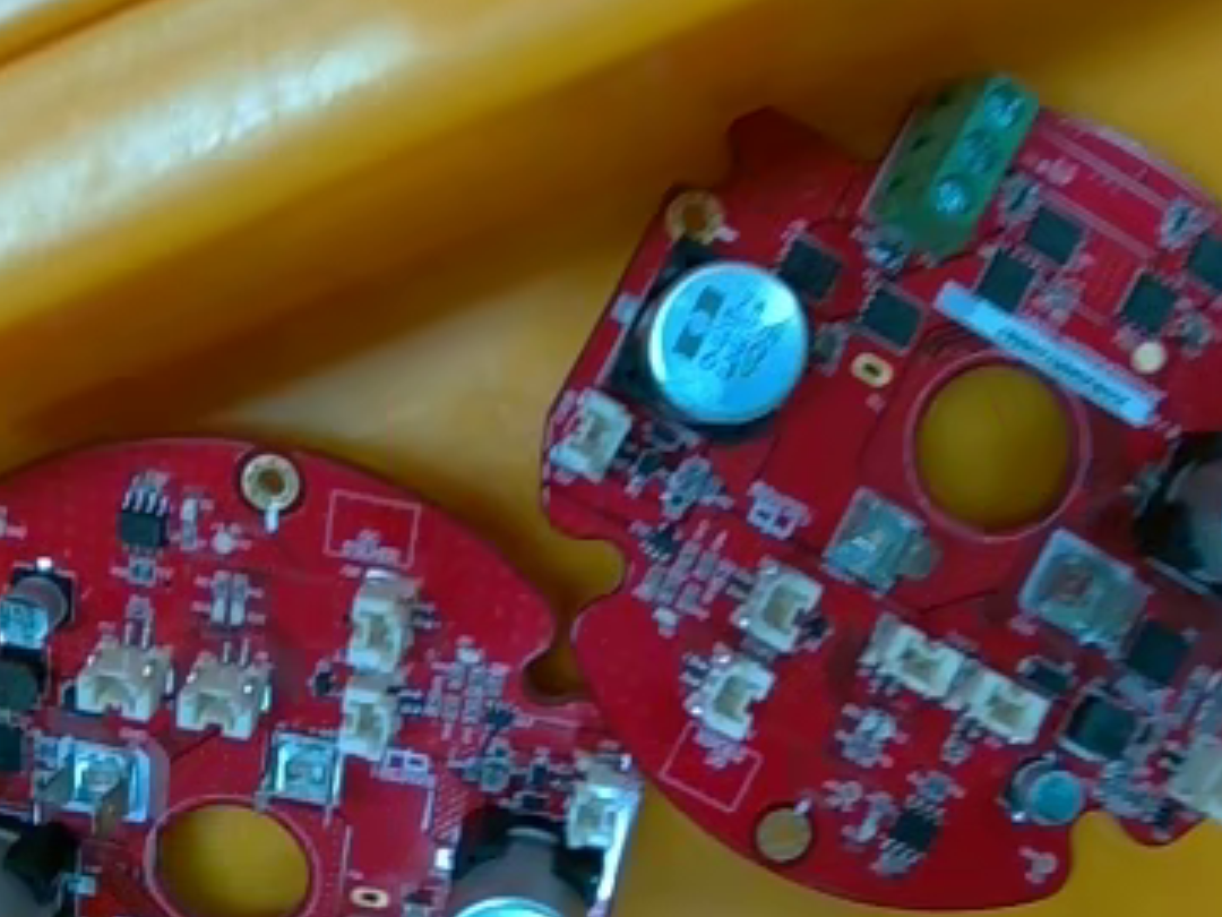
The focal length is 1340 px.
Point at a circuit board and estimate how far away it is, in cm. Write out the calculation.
Pixel: (792, 630)
Endpoints: (768, 863), (1135, 147)
Size in pixels = sqrt((1135 - 768)^2 + (863 - 147)^2) = 805 px
Actual size ≈ 9.1 cm
Depth = focal length * actual size / size in pixels = 1340 * 9.1 / 805 = 15.1 cm
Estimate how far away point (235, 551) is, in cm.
14.6
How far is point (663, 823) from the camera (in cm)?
16.7
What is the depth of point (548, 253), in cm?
15.1
